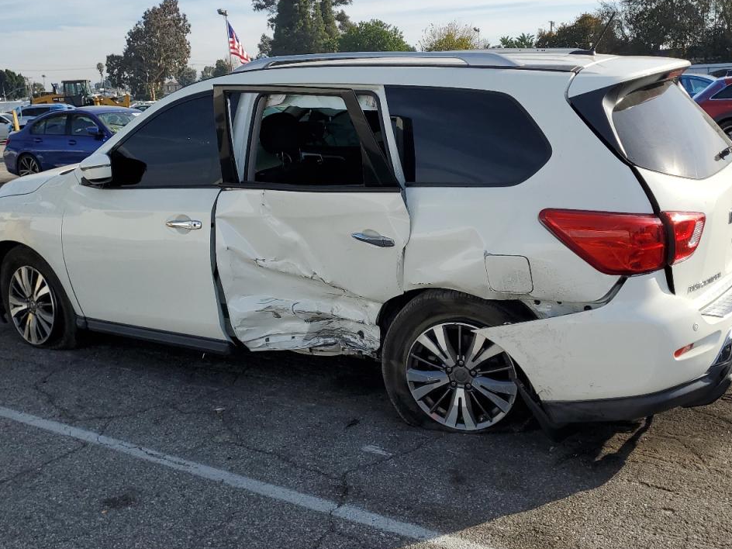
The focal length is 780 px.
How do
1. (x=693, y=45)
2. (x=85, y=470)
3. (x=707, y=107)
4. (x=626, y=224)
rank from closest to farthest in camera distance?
(x=626, y=224) → (x=85, y=470) → (x=707, y=107) → (x=693, y=45)

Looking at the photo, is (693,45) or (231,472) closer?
(231,472)

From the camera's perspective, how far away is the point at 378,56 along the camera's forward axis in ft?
14.1

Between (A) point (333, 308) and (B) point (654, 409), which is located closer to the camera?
(B) point (654, 409)

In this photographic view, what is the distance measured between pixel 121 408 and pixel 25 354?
4.35 feet

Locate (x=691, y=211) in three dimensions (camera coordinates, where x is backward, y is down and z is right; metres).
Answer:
(-3.25, -0.27, 1.36)

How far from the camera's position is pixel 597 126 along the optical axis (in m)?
3.28

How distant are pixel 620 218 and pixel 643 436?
1.24 meters

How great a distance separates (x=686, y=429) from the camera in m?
3.83

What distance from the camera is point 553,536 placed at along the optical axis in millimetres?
3061

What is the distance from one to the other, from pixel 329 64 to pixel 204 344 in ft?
5.62

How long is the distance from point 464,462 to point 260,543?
1.03m

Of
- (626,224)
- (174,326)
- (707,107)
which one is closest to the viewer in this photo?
(626,224)

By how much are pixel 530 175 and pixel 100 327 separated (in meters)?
2.98

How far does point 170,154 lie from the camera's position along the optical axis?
4530 millimetres

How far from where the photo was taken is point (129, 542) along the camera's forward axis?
123 inches

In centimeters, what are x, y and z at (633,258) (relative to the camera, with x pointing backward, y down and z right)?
(-315, -7, 108)

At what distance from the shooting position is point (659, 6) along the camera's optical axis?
54747mm

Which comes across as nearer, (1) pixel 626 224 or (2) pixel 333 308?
(1) pixel 626 224

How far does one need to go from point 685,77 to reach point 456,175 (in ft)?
63.2

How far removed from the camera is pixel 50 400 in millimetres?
4581

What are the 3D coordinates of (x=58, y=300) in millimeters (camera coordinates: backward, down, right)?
(-5181, 169, -2032)

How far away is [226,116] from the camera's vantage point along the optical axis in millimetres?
4289
